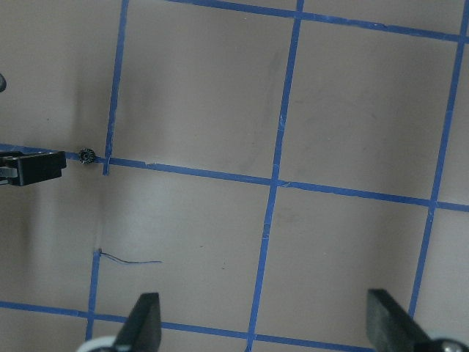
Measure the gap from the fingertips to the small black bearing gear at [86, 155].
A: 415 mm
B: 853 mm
A
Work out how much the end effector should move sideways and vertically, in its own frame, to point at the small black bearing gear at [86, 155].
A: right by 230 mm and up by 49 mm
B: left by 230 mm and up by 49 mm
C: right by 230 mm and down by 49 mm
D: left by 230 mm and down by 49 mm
B
